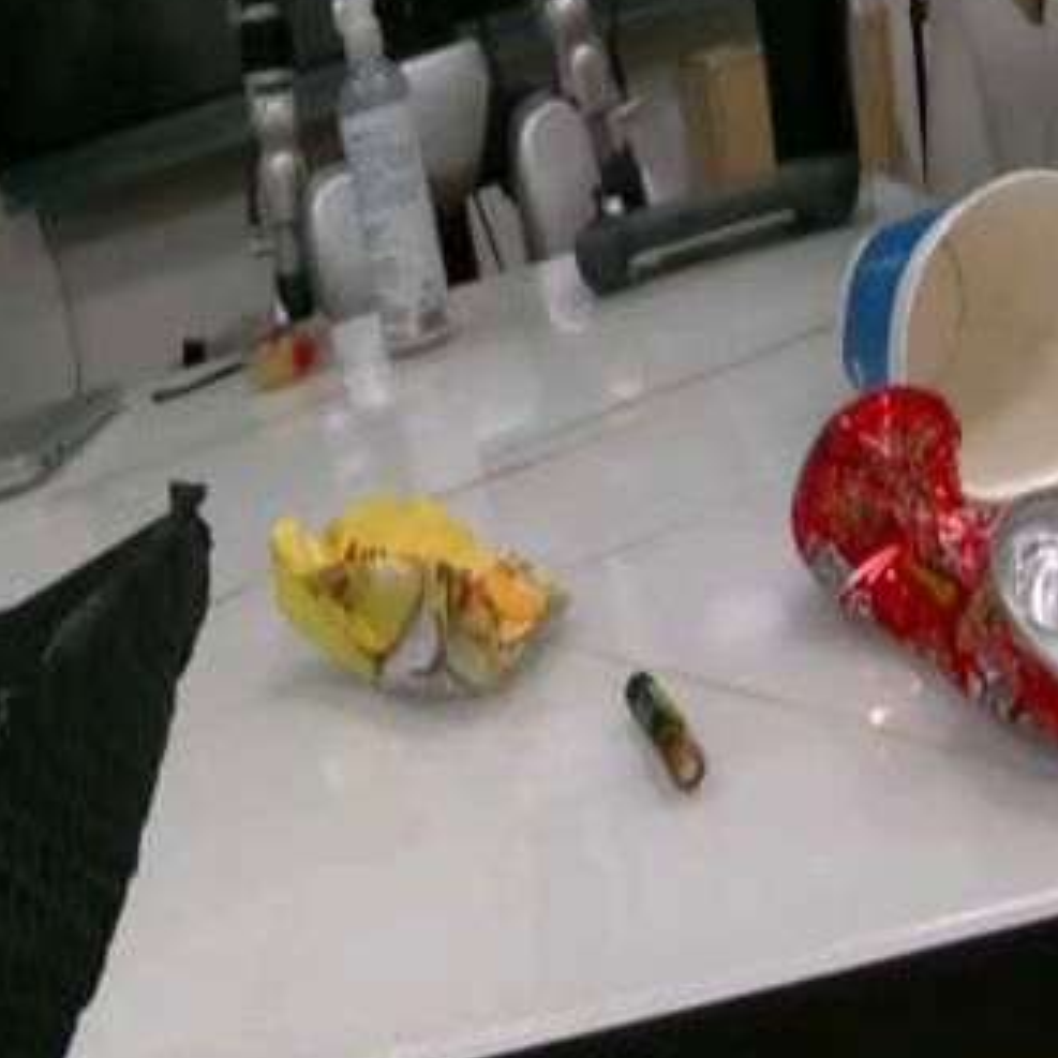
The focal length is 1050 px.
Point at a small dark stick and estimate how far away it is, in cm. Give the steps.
Position in the image: (664, 728)
Opposite edges: (634, 677), (700, 787)
Apparent size = sqrt((700 - 634)^2 + (787 - 677)^2) = 128 px
Real size ≈ 3.6 cm
Distance = focal length * real size / apparent size = 1050 * 3.6 / 128 = 29.5 cm
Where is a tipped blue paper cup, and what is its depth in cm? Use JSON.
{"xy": [1021, 313], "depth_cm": 34.5}
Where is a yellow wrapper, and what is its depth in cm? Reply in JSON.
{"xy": [403, 602], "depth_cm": 33.8}
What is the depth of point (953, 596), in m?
0.278
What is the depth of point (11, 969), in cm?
7.8
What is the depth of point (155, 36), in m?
2.254
